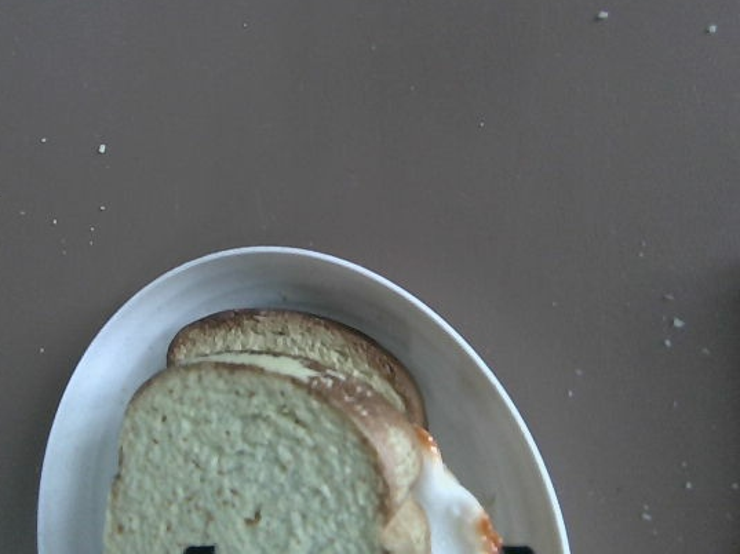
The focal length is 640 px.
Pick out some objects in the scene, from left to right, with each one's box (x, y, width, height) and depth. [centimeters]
white bowl: [37, 247, 532, 307]; 19.9 cm
sandwich: [103, 310, 397, 244]; 17.6 cm

